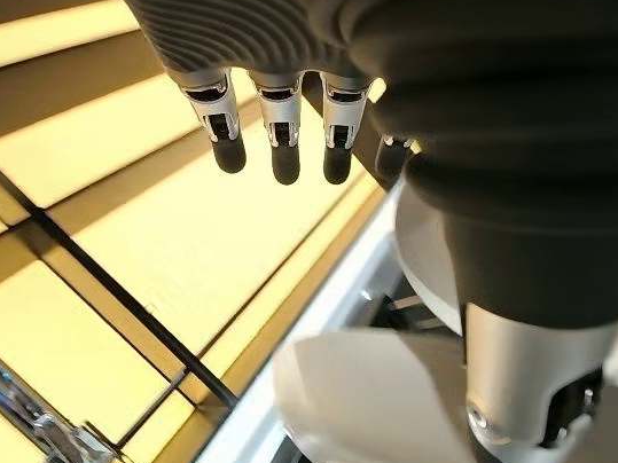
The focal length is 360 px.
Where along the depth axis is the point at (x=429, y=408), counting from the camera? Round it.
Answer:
Roughly 6 inches
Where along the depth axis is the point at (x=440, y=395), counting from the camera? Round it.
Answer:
Roughly 6 inches
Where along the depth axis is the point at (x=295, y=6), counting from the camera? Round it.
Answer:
Roughly 3 inches
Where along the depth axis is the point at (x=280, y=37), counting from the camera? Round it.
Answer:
Roughly 3 inches
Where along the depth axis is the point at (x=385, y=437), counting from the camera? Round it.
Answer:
Roughly 7 inches
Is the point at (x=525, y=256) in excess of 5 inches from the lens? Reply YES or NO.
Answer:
NO
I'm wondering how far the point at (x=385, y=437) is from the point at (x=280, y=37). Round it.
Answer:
Roughly 7 inches
